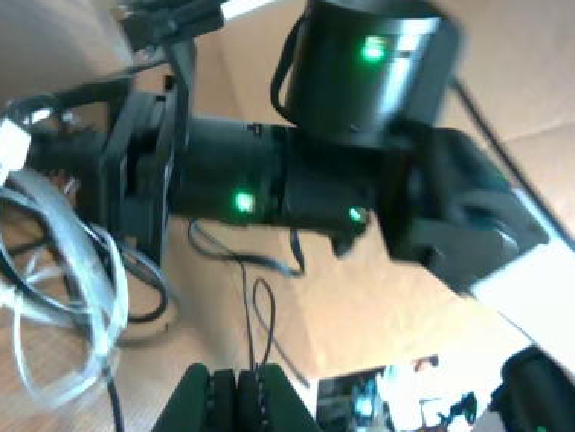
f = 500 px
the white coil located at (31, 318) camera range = 10.1 inches
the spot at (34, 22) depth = 13.5 inches
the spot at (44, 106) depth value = 9.4 inches
